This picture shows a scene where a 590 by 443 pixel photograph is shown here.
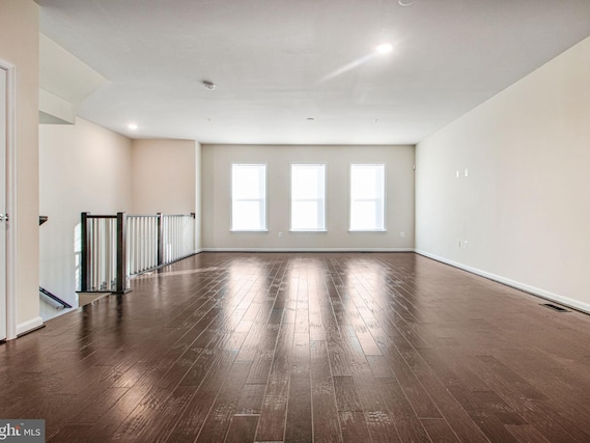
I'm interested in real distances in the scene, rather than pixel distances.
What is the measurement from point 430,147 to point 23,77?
709 cm

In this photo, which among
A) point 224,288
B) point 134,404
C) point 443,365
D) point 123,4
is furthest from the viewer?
point 224,288

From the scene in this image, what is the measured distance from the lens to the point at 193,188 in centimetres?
839

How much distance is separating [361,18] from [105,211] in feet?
21.2

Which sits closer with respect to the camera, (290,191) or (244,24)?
(244,24)

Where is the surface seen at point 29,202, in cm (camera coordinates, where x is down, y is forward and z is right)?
(-15, 282, -216)

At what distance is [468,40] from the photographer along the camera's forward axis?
3.34 m

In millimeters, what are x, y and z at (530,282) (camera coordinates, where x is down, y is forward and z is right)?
(764, 4135, 2942)

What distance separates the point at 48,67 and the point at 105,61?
0.61m

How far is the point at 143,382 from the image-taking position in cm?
192

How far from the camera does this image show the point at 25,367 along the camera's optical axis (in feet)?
7.01

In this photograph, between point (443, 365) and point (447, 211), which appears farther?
point (447, 211)

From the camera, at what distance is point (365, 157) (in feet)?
28.7

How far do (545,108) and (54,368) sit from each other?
17.1 feet

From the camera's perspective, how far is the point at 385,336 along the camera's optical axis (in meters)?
2.61

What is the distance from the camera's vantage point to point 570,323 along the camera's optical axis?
2.94 meters

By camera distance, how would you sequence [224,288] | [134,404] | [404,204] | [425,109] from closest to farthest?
[134,404]
[224,288]
[425,109]
[404,204]

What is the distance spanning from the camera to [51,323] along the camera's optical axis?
305cm

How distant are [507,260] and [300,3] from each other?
4158mm

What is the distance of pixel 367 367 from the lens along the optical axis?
2.07 metres

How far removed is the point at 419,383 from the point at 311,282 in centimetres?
294

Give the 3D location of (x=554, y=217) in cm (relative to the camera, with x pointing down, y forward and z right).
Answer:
(-5, 373, 293)

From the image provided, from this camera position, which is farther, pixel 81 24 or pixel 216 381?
pixel 81 24
